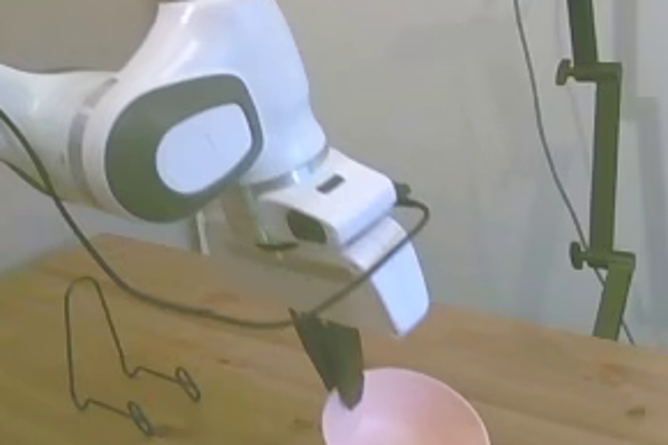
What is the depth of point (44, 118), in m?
0.61
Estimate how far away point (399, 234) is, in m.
0.60
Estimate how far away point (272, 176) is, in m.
0.61
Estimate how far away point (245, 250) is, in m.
0.70
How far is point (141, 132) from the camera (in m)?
0.53
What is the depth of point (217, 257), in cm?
73.5
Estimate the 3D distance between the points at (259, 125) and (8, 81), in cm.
17.3
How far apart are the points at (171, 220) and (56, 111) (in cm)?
11.4
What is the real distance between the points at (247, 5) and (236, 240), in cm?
20.8
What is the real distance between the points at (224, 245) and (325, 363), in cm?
12.0
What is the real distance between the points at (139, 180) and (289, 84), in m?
0.13
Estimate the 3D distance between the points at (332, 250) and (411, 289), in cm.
5.9
